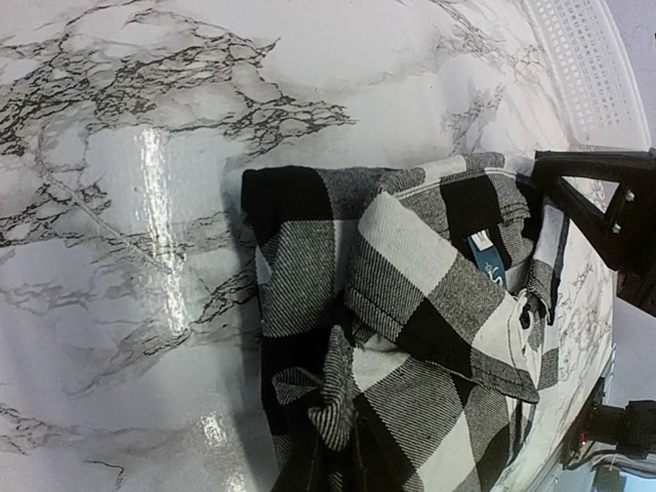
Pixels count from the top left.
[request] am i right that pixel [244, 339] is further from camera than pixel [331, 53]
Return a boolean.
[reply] false
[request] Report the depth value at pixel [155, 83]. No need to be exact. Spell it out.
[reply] twelve centimetres
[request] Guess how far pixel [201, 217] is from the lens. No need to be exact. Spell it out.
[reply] thirteen centimetres
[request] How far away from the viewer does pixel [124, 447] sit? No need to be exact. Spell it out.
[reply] ten centimetres
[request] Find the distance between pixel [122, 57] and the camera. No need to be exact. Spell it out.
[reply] eleven centimetres
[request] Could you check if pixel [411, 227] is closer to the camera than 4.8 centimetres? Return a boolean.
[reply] false
